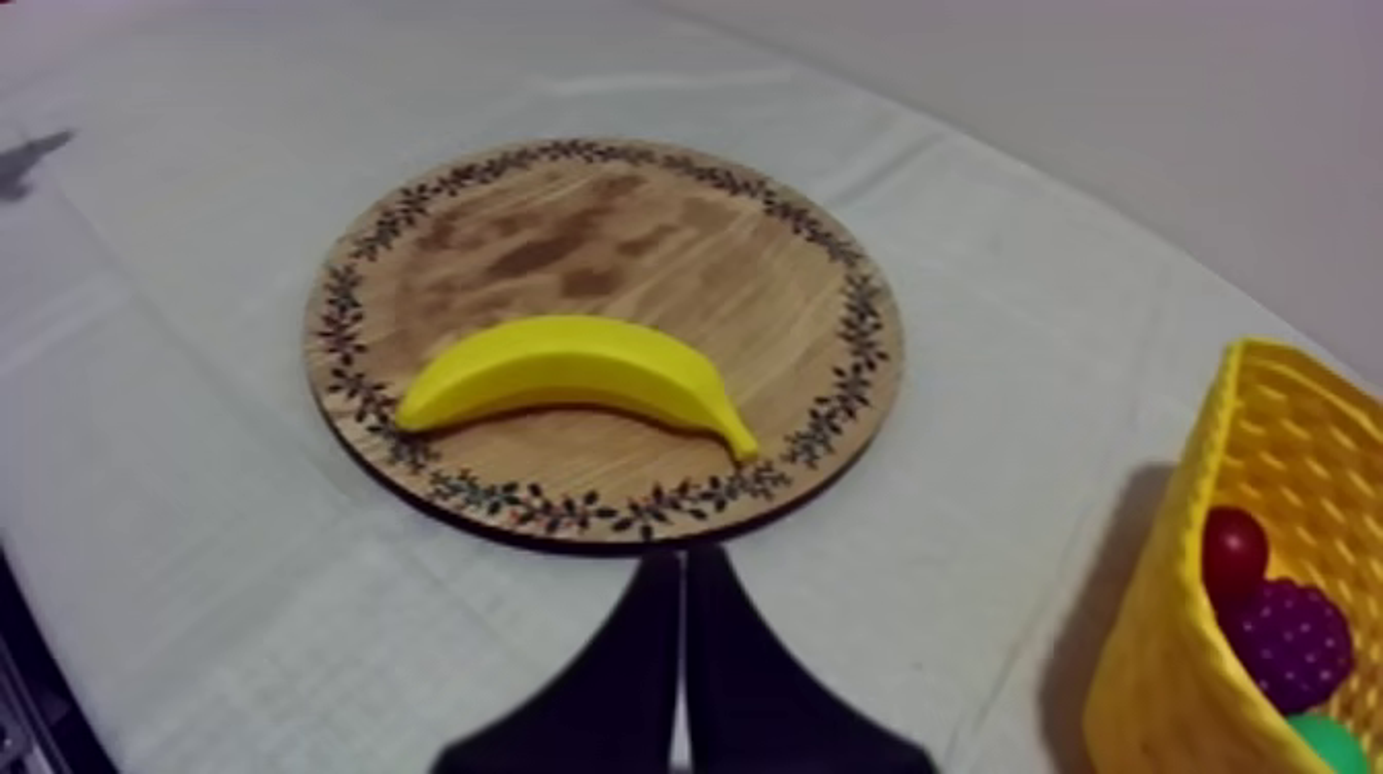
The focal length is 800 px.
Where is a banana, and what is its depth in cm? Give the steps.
Location: (575, 371)
Edge pixels: (424, 366), (726, 394)
Apparent size = sqrt((726 - 424)^2 + (394 - 366)^2) = 303 px
Real size ≈ 12.6 cm
Depth = focal length * real size / apparent size = 800 * 12.6 / 303 = 33.3 cm
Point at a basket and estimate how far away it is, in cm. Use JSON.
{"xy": [1174, 657], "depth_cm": 20.5}
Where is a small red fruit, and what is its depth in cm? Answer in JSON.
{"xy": [1231, 550], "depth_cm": 29.6}
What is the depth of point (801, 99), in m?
0.602
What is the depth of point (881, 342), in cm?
39.1
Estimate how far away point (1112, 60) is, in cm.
52.3
